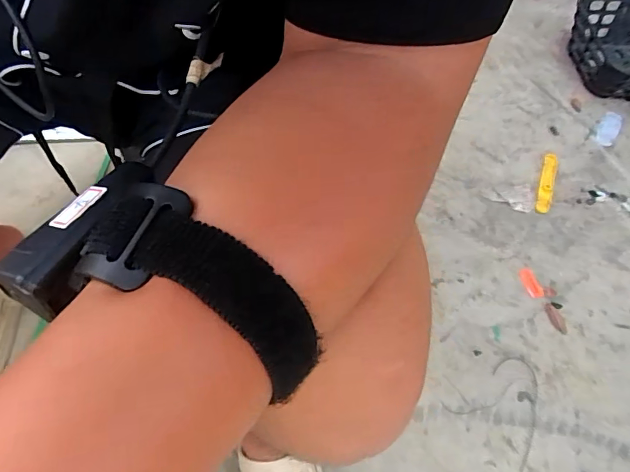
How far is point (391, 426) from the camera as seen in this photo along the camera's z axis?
221 millimetres

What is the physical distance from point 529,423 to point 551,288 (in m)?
0.237

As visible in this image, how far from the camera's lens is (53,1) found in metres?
0.223

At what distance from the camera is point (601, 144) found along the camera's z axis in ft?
3.094

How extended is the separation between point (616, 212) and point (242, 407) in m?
0.944

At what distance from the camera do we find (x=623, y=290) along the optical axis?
834 millimetres

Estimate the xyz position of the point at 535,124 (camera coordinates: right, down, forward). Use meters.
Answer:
(0.473, -0.246, 0.950)

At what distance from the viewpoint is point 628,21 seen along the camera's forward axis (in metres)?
1.016

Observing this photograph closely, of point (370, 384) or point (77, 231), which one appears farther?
point (370, 384)

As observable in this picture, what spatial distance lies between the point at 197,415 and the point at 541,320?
80.2 centimetres

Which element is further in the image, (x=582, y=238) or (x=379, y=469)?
(x=582, y=238)

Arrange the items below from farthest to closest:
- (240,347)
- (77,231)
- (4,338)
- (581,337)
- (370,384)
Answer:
(581,337), (4,338), (370,384), (77,231), (240,347)

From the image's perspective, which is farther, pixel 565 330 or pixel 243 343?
pixel 565 330

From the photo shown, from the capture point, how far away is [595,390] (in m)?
0.750

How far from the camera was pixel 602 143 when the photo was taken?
0.941m

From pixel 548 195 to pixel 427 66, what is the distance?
0.810 metres

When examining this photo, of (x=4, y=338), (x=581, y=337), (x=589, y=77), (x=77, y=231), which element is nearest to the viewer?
(x=77, y=231)

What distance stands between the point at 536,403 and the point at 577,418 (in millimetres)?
63

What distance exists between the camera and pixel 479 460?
2.263ft

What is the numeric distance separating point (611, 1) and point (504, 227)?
24.33 inches

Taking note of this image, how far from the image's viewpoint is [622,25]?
3.361ft

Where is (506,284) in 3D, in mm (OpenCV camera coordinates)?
(343, 84, 819)

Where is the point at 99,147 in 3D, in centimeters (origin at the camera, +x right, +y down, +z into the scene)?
(-44.4, -18.3, 84.8)
